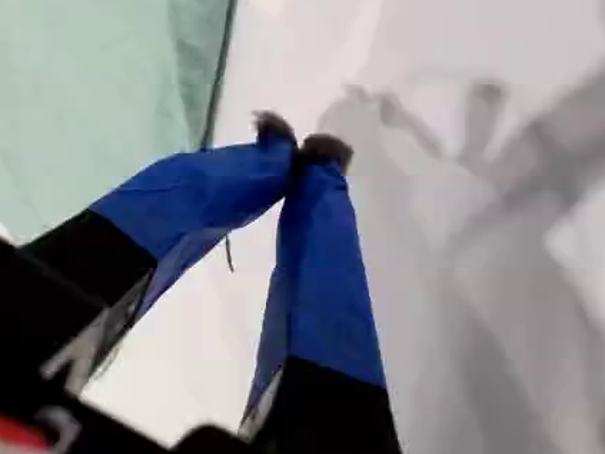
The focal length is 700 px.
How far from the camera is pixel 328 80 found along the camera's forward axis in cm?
19.4

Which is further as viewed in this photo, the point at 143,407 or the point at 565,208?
the point at 143,407

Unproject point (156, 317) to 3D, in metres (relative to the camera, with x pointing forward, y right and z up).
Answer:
(0.254, -0.053, -0.033)

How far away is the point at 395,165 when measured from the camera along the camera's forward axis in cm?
18.0

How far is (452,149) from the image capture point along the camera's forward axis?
0.17 metres

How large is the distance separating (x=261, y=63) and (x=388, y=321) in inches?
3.40

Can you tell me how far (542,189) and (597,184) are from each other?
0.01m

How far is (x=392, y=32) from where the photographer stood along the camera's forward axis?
0.586 ft

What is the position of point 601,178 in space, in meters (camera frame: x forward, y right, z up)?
(0.146, 0.061, 0.010)

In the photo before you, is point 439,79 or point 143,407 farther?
point 143,407

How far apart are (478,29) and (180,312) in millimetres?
139

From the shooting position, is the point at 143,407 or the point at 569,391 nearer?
the point at 569,391

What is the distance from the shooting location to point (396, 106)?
17.9cm

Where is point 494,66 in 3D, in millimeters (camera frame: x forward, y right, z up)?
(161, 44, 36)

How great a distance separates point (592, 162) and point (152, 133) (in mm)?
152

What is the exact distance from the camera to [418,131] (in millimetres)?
175

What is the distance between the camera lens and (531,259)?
0.516 ft

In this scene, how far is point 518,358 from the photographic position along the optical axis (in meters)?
0.16

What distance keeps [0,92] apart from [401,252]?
22.5cm

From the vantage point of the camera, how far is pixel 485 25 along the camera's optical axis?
16.1 cm

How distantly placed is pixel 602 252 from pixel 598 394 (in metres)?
0.03
